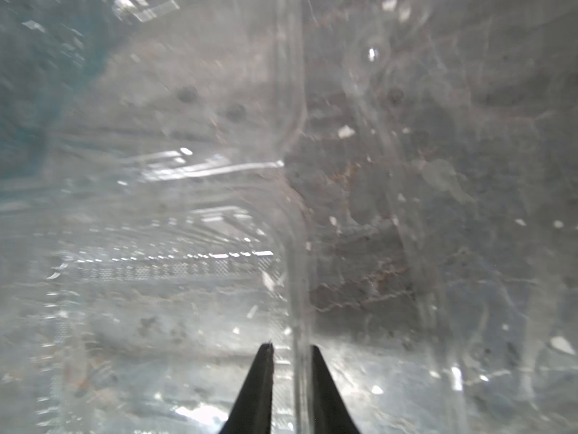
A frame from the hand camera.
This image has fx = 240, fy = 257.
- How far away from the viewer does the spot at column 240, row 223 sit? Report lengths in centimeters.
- Approximately 12.1cm.
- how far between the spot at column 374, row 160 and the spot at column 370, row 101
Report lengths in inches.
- approx 1.0in
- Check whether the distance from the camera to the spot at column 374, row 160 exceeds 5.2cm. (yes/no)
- Yes.
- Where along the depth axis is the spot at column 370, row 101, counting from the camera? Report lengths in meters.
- 0.108m.
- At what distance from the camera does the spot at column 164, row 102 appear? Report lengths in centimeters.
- I'd estimate 12.6cm.
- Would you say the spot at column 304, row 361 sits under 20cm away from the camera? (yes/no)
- Yes.
